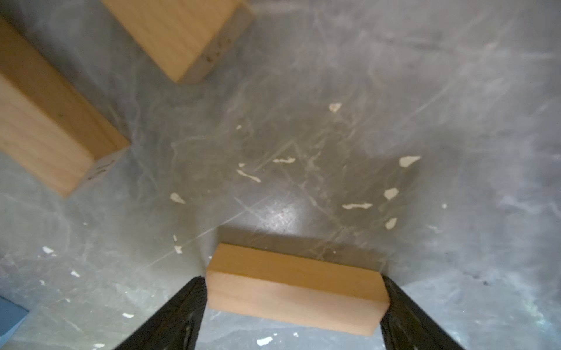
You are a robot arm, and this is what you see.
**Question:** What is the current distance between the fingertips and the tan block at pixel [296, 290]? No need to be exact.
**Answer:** 2 cm

